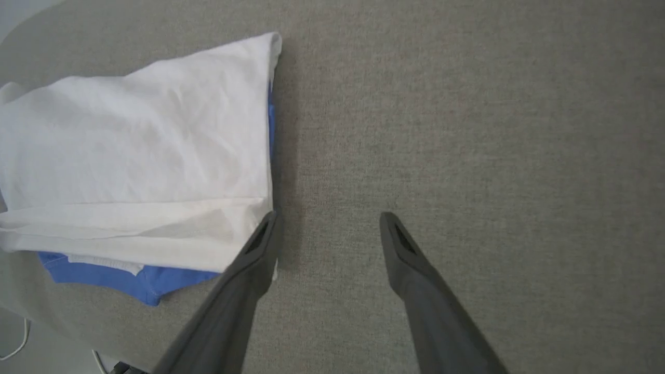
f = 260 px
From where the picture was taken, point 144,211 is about 7.5 inches away.
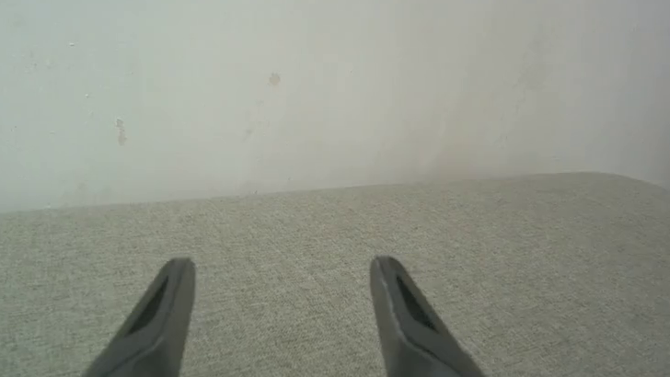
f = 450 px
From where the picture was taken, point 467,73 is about 19.1 inches away.
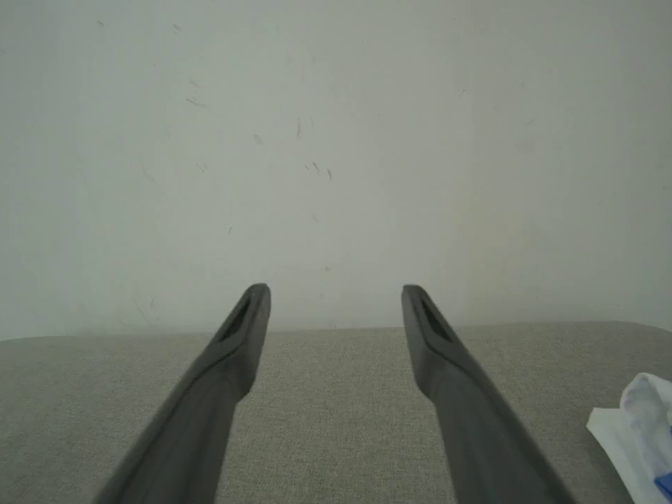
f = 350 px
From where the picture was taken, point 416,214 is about 19.9 inches away.
